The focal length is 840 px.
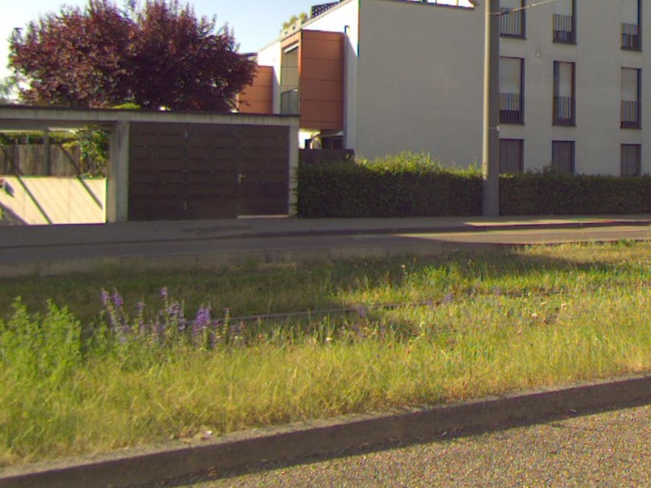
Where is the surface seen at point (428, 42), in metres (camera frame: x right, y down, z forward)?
(3.34, -6.42, 27.57)

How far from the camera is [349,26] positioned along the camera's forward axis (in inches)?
1064

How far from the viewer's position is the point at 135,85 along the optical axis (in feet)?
90.9

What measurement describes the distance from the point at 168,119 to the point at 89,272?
33.9 feet

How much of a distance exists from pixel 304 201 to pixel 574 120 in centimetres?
1238

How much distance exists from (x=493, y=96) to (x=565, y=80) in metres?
3.36

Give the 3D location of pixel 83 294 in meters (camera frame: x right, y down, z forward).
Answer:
(-2.45, 0.47, 9.67)

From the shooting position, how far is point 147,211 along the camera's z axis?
71.6 ft

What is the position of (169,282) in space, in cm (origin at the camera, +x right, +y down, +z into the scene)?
(-166, 38, 1003)

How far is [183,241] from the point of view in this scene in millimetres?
15791

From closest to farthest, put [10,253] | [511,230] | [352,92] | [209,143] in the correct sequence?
[10,253], [511,230], [209,143], [352,92]

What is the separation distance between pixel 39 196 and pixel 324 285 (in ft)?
70.9

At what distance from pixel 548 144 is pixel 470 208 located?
22.8ft

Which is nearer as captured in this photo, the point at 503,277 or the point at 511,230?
the point at 503,277

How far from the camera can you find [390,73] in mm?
27203

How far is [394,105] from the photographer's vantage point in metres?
27.3

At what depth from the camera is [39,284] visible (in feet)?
34.5

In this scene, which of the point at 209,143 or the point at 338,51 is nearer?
the point at 209,143

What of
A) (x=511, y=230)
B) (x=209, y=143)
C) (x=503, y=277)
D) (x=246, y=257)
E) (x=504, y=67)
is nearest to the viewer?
(x=503, y=277)

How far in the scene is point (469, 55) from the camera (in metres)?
28.1

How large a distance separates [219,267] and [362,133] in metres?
15.9

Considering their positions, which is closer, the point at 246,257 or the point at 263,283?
the point at 263,283

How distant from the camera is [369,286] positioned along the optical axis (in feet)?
32.2
